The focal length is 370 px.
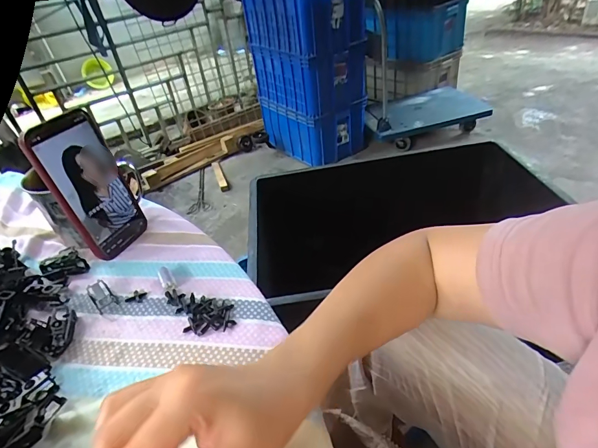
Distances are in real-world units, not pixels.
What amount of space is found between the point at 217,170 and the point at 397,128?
3.739ft

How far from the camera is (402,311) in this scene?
0.315m

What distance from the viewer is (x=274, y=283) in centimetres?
94.1

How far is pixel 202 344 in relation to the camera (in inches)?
12.96

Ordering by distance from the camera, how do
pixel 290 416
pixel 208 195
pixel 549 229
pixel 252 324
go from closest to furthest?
pixel 290 416 → pixel 549 229 → pixel 252 324 → pixel 208 195

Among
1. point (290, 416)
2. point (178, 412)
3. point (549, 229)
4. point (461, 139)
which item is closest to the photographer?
point (178, 412)

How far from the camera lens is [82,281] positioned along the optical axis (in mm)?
414

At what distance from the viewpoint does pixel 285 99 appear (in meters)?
2.240

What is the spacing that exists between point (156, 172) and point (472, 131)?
2.084 m

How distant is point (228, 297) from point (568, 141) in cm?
265.5

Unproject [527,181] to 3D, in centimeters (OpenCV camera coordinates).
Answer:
(59.1, -11.0, 96.4)

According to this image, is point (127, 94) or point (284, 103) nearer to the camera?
point (284, 103)

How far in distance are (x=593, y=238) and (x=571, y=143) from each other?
2587mm

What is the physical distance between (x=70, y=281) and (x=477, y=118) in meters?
2.524

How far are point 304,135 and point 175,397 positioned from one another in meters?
2.134

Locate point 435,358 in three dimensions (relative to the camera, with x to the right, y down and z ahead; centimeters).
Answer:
(13.9, 13.8, 38.1)

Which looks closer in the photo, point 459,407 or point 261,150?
point 459,407

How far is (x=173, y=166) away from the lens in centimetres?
250.6

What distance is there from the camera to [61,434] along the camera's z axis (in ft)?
0.919

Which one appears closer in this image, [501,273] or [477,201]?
[501,273]

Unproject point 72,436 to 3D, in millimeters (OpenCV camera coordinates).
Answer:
(-168, 158, 277)

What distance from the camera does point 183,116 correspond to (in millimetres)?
2752

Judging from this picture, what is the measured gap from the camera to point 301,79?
204.6cm
